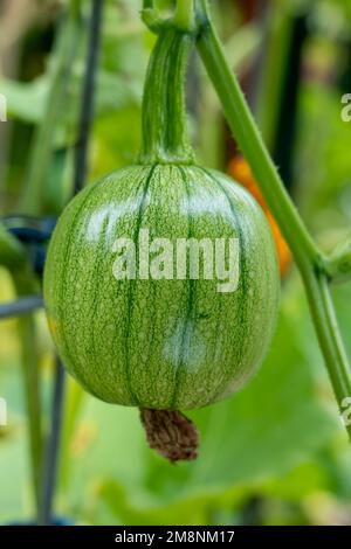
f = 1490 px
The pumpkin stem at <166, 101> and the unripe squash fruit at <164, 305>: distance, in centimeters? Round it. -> Approx. 9 centimeters
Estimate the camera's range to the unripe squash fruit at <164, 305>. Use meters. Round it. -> Approx. 0.57 meters
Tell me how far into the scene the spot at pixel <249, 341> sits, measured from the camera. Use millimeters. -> Approx. 576 millimeters
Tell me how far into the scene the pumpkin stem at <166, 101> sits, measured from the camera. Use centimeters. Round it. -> Approx. 60 centimeters
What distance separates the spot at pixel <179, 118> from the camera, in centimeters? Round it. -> Approx. 61 centimeters
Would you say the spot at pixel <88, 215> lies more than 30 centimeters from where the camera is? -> Yes
